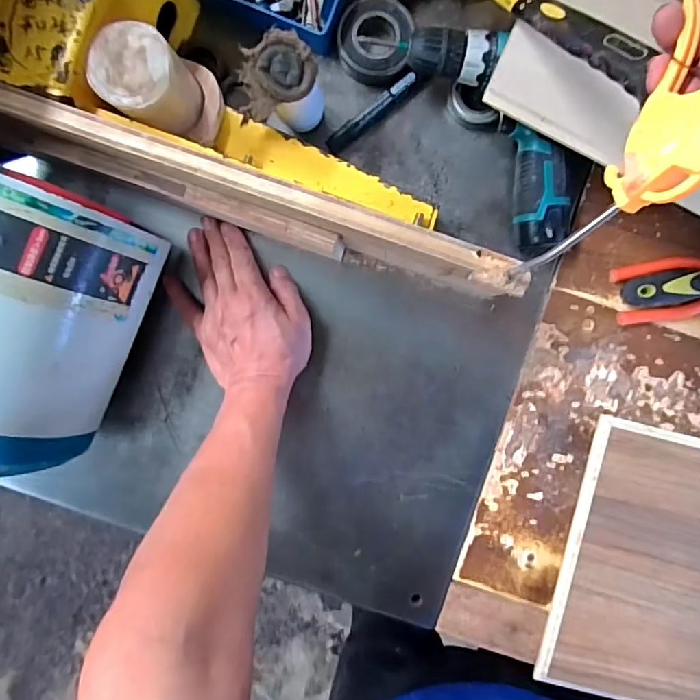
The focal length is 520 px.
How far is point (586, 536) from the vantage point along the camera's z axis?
51.4cm

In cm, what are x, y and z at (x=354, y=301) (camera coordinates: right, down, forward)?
(0.6, -4.9, 51.6)

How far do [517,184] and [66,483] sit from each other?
1.718 ft

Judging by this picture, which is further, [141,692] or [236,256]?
[236,256]

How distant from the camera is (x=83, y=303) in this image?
1.425ft

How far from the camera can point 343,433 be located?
0.533 meters

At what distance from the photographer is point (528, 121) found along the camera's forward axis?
0.432 meters

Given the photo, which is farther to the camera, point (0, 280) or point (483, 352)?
point (483, 352)

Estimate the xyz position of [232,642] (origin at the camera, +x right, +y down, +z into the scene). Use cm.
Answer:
(-6.5, 16.5, 31.3)

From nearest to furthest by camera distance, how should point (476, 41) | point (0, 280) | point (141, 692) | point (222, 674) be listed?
point (141, 692)
point (222, 674)
point (0, 280)
point (476, 41)

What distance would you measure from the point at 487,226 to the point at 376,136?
0.143 meters

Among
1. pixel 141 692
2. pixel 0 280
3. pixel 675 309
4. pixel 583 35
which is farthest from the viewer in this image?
pixel 675 309

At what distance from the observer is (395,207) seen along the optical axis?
467 mm

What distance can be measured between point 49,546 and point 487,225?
1411mm

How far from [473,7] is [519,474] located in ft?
1.553

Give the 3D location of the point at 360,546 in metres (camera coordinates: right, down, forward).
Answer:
(0.014, 0.196, 0.541)

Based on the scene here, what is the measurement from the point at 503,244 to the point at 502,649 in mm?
415

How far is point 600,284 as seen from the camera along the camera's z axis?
0.507 meters

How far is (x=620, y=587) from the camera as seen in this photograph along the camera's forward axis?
52.0cm

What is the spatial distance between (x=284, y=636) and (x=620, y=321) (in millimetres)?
1255

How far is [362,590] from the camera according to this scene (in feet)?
1.782

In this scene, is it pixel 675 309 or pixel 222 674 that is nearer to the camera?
pixel 222 674

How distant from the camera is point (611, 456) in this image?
50.6cm
